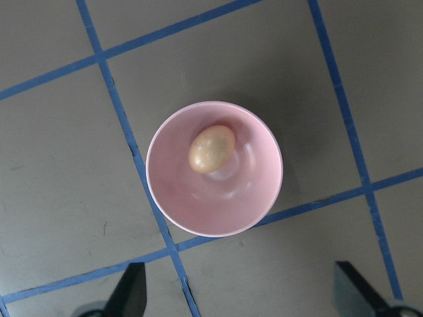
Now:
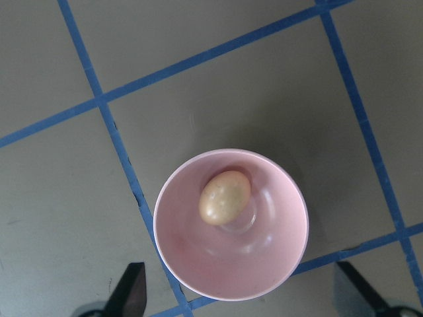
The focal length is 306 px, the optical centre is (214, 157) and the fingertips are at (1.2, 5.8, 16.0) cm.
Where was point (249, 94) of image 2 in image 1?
[237, 56]
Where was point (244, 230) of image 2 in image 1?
[228, 179]
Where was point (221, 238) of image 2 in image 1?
[207, 185]
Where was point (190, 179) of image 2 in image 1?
[180, 131]
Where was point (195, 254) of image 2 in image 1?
[183, 199]
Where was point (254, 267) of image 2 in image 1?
[235, 210]
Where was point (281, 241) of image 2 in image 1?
[259, 188]
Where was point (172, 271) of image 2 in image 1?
[162, 210]
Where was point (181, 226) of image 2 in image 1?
[171, 173]
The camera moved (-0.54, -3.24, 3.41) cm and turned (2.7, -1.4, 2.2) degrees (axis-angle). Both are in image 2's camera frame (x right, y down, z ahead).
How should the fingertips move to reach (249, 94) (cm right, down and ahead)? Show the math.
In image 1: (237, 56)
Lens distortion: small
With the camera's turn undone = (237, 56) rotated by (-2.7, 1.4, -2.2) degrees = (241, 71)
Shift in y = 71 - 94 = -23 px
Pixels from centre = 71 - 157 = -86 px
Depth = (focal length · move down - pixels from centre · move ahead) / shift = (306 · (-3.24) - (-86) · 3.41) / (-23) = (-991.44 - (-293.26)) / (-23) = -698.18 / (-23) = 30.4 cm
Right of the camera = (x - centre x) · depth / focal length = (249 - 214) · 30.4 / 306 = 3.5 cm
Down from the camera = (y - centre y) · depth / focal length = (94 - 157) · 30.4 / 306 = -6.3 cm
From the fingertips = (right, down, depth) - fingertips = (3.5, -6.3, 30.4) - (1.2, 5.8, 16.0) = (2.3, -12.1, 14.4) cm
If I closed now, would that point be between the fingertips? no
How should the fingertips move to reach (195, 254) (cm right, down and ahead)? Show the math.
In image 1: (183, 199)
Lens distortion: small
With the camera's turn undone = (183, 199) rotated by (-2.7, 1.4, -2.2) degrees = (192, 215)
Shift in y = 215 - 254 = -39 px
Pixels from centre = 215 - 157 = 58 px
Depth = (focal length · move down - pixels from centre · move ahead) / shift = (306 · (-3.24) - 58 · 3.41) / (-39) = (-991.44 - 197.78) / (-39) = -1189.22 / (-39) = 30.5 cm
Right of the camera = (x - centre x) · depth / focal length = (195 - 214) · 30.5 / 306 = -1.9 cm
Down from the camera = (y - centre y) · depth / focal length = (254 - 157) · 30.5 / 306 = 9.7 cm
From the fingertips = (right, down, depth) - fingertips = (-1.9, 9.7, 30.5) - (1.2, 5.8, 16.0) = (-3.1, 3.9, 14.5) cm
If I closed now, would that point be between the fingertips? no
